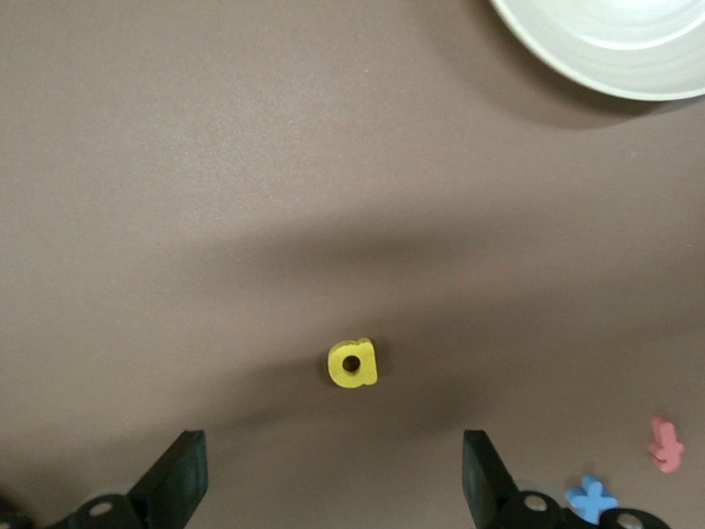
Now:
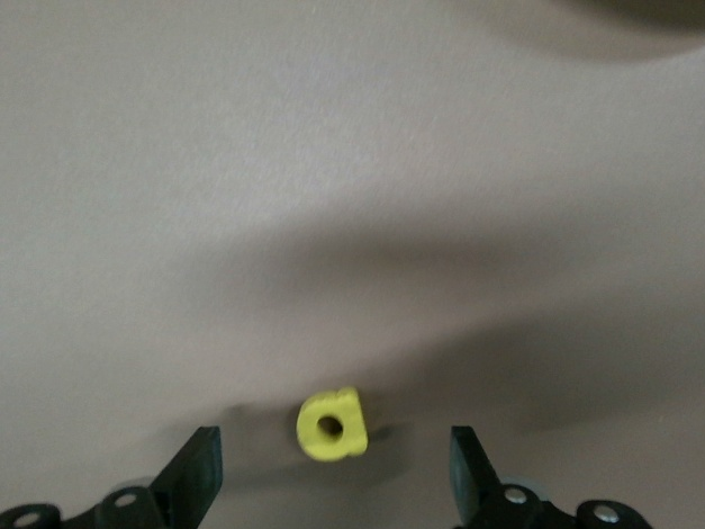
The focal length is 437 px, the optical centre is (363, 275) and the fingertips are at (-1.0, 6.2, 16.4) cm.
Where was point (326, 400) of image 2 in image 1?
[350, 346]
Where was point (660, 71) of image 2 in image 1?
[590, 136]
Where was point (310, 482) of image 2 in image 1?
[337, 403]
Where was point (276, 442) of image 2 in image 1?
[309, 376]
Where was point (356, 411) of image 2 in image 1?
[371, 354]
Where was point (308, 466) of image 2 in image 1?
[335, 391]
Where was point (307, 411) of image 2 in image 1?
[335, 353]
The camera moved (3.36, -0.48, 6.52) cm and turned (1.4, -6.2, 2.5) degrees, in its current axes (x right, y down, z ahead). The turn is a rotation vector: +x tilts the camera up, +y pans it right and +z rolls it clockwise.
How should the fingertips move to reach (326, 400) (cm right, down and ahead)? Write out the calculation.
Match in image 1: (350, 346)
Lens distortion: small
With the camera's turn undone = (350, 346) rotated by (-1.4, 6.2, -2.5) degrees = (401, 357)
Shift in x = 401 - 326 = 75 px
Pixels from centre = 401 - 363 = 38 px
Depth = (focal length * move right - pixels from centre * move ahead) / shift = (437 * 3.36 - 38 * 6.52) / 75 = (1468.32 - 247.76) / 75 = 1220.56 / 75 = 16.3 cm
Right of the camera = (x - centre x) * depth / focal length = (326 - 363) * 16.3 / 437 = -1.4 cm
Down from the camera = (y - centre y) * depth / focal length = (400 - 275) * 16.3 / 437 = 4.7 cm
From the fingertips = (right, down, depth) - fingertips = (-1.4, 4.7, 16.3) - (-1.0, 6.2, 16.4) = (-0.4, -1.5, -0.1) cm
Between the fingers? maybe
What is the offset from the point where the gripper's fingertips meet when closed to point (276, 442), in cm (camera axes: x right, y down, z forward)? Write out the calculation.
Match in image 1: (309, 376)
Lens distortion: small
With the camera's turn undone = (309, 376) rotated by (-1.4, 6.2, -2.5) degrees = (361, 388)
Shift in x = 361 - 276 = 85 px
Pixels from centre = 361 - 363 = -2 px
Depth = (focal length * move right - pixels from centre * move ahead) / shift = (437 * 3.36 - (-2) * 6.52) / 85 = (1468.32 - (-13.04)) / 85 = 1481.36 / 85 = 17.4 cm
Right of the camera = (x - centre x) * depth / focal length = (276 - 363) * 17.4 / 437 = -3.5 cm
Down from the camera = (y - centre y) * depth / focal length = (442 - 275) * 17.4 / 437 = 6.6 cm
From the fingertips = (right, down, depth) - fingertips = (-3.5, 6.6, 17.4) - (-1.0, 6.2, 16.4) = (-2.5, 0.4, 1.0) cm
Between the fingers? maybe
